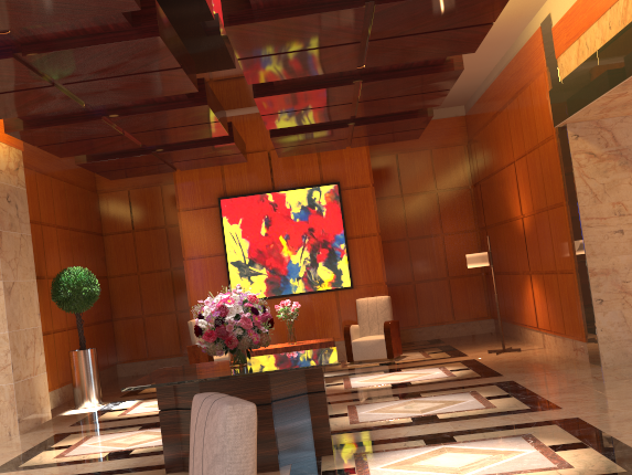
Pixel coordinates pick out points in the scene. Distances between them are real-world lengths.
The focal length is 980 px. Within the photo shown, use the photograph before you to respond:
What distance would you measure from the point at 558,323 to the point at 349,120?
374cm

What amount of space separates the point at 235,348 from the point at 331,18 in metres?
2.65

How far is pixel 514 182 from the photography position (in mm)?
14283

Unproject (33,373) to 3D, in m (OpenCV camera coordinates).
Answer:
(-3.49, 1.69, 11.92)

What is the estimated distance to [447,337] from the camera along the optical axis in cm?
1802

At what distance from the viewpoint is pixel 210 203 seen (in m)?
15.9

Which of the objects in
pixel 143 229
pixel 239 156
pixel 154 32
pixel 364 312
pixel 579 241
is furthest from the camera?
pixel 143 229

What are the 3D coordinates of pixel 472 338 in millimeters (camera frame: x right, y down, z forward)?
(2699, 1744, 17139)

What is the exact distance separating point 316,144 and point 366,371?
130 inches

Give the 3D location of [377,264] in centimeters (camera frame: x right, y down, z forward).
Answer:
(99, 43, 1585)

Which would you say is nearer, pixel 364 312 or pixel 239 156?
pixel 239 156

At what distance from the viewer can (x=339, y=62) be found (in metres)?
8.90

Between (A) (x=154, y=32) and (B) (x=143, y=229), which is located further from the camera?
(B) (x=143, y=229)

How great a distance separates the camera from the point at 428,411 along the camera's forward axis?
365 inches

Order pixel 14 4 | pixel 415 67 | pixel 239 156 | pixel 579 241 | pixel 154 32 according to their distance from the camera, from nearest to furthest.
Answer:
pixel 14 4 → pixel 154 32 → pixel 415 67 → pixel 579 241 → pixel 239 156

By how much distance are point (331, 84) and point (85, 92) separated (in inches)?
104

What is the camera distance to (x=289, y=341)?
13.1 metres

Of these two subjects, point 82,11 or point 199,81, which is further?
point 199,81

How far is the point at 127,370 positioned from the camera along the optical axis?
18.1m

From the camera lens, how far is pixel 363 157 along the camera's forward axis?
52.2ft

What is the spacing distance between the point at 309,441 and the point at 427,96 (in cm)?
515

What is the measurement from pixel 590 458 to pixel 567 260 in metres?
5.64

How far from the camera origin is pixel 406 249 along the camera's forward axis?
18033 mm
